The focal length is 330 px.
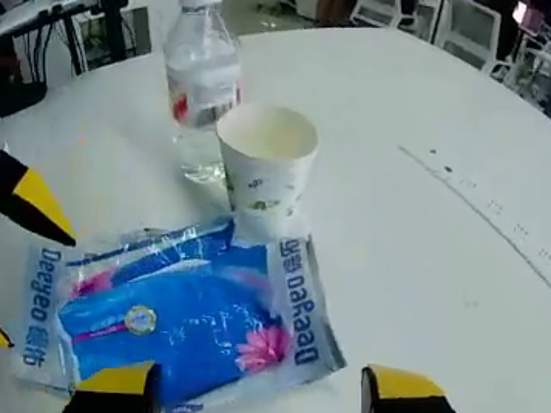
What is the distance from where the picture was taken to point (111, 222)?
0.823ft

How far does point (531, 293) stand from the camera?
23.3 centimetres

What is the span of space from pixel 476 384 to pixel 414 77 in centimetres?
55.4

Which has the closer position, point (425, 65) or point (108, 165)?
point (108, 165)

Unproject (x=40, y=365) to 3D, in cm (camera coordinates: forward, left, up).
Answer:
(15.1, 15.1, -10.2)

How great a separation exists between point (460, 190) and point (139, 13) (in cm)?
191.7

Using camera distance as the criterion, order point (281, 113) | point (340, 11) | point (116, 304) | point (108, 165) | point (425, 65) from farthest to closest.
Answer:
point (340, 11) > point (425, 65) > point (108, 165) > point (281, 113) > point (116, 304)

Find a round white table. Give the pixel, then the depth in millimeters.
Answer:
[490,315], 217 millimeters

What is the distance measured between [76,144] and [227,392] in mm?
322

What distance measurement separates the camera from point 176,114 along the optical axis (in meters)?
0.242

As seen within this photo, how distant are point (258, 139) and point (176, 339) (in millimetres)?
144

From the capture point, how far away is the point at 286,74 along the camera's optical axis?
48.8cm

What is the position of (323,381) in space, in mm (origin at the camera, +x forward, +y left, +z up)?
(179, -31, -107)

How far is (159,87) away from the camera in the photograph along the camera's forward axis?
0.434 m

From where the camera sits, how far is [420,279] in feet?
0.782

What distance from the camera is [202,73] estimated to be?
0.710ft

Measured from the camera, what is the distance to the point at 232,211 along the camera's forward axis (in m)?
0.260
